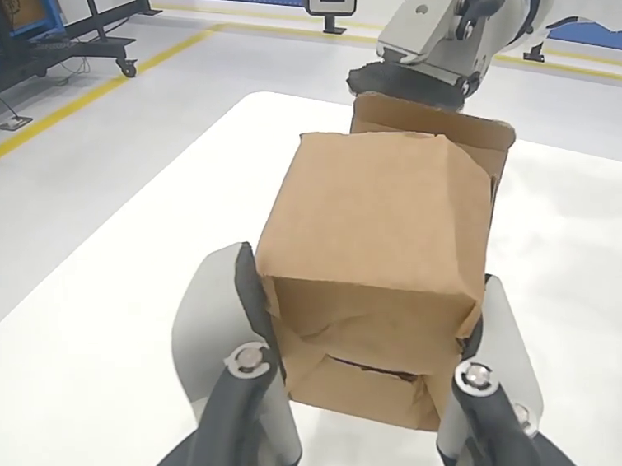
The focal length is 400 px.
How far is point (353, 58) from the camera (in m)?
2.397
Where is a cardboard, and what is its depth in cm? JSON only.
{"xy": [371, 255], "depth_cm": 10.9}
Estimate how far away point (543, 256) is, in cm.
40.1
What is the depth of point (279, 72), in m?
2.205
